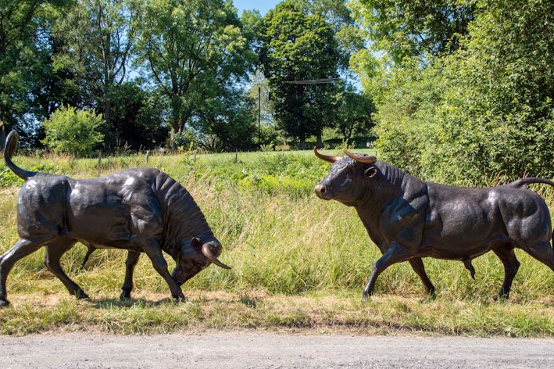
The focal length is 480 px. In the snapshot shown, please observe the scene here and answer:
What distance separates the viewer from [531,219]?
17.2ft

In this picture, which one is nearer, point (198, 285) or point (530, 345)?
point (530, 345)

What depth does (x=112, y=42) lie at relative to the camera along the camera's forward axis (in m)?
46.5

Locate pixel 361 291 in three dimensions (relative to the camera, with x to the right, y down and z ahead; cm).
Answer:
(108, 138, 621)

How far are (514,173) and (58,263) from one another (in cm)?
1017

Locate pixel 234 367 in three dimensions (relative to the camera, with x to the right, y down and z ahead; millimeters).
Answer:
(-321, 1392, 3664)

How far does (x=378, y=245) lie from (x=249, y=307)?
65.9 inches

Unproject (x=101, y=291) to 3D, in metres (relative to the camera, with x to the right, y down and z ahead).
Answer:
(-2.21, 1.34, 6.03)

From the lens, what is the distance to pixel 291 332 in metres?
4.64

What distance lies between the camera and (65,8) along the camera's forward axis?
4123 cm

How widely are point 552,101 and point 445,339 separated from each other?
8780 millimetres

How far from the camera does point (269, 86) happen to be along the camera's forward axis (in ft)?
182

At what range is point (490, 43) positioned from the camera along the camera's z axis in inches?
461

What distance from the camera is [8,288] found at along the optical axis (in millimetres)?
5831

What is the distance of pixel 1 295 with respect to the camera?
16.2 feet

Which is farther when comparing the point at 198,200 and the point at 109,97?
the point at 109,97

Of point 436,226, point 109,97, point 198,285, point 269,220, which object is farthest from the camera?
point 109,97

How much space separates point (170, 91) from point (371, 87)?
29.3 m

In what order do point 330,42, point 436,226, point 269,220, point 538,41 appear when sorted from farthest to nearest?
point 330,42 → point 538,41 → point 269,220 → point 436,226

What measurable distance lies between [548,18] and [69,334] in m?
11.4

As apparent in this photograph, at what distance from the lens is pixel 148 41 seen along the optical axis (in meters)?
47.6

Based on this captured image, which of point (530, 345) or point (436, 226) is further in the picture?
point (436, 226)

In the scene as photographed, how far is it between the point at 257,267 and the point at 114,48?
45364 millimetres
